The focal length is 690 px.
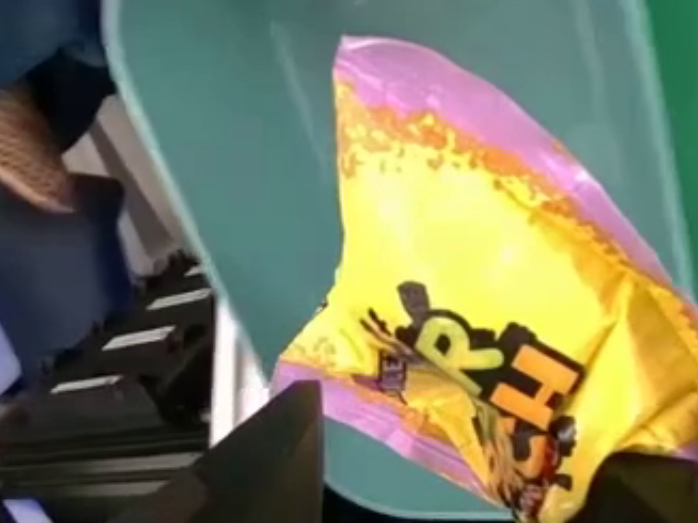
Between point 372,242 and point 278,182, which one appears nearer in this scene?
point 372,242

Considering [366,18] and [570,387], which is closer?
[570,387]

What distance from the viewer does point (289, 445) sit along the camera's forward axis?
7.7 centimetres

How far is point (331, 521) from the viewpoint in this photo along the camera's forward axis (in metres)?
0.23

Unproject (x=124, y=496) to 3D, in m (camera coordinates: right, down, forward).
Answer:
(-0.101, 0.106, 0.309)

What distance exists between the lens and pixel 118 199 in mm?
688

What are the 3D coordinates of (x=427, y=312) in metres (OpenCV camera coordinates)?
(0.011, 0.007, 0.093)

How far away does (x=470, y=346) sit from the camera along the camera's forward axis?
91 mm

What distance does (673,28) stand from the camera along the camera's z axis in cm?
16.8

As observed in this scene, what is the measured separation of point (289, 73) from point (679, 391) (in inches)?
6.04

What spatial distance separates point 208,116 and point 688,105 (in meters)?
0.12

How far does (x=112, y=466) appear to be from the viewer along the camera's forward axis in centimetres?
30.5

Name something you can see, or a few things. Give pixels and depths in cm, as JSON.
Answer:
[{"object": "teal tray", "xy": [538, 39], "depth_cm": 18.3}, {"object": "yellow candy", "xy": [504, 317], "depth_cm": 8.9}]

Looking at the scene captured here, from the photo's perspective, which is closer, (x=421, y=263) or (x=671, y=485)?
(x=671, y=485)

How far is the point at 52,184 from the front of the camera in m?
0.43

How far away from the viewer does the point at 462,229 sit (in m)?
0.09

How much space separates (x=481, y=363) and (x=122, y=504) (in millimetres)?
274

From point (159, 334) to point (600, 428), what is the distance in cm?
30.9
